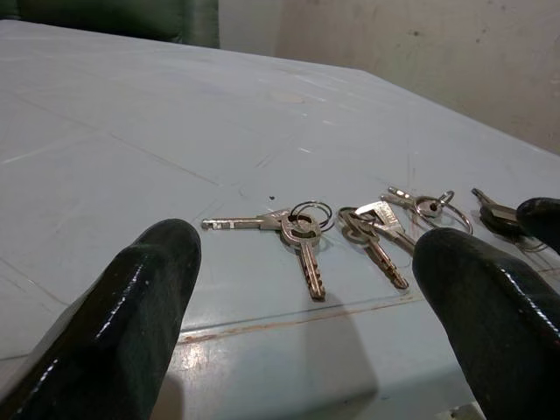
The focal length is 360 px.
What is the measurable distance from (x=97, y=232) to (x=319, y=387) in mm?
116

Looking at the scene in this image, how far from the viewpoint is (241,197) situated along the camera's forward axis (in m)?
0.215

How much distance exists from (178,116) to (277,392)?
26.7 centimetres

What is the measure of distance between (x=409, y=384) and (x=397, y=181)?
0.612ft

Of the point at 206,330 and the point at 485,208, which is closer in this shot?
the point at 206,330

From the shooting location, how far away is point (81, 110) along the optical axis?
286 millimetres

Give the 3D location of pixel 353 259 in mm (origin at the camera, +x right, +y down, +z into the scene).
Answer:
(34, 25, 181)

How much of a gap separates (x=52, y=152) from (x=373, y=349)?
0.694 ft

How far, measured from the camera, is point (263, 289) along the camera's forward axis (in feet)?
0.488

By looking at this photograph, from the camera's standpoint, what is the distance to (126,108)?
0.310 m

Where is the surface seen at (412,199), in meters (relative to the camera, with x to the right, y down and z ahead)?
(0.090, -0.007, 0.254)

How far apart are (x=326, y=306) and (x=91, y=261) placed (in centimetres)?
9.8

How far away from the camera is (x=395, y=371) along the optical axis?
129 millimetres

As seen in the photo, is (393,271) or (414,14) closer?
(393,271)

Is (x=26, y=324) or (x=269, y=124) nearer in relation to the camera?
(x=26, y=324)

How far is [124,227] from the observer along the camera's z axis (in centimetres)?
16.8

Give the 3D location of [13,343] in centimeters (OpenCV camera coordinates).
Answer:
(-8.3, 4.1, 10.8)

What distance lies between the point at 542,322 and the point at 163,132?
26.9cm

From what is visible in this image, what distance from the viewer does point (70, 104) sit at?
293mm

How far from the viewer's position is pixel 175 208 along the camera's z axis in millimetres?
190

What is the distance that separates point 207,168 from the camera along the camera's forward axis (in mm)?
239

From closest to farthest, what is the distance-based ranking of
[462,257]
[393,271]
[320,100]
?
[462,257] < [393,271] < [320,100]

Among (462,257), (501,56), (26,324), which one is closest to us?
(462,257)
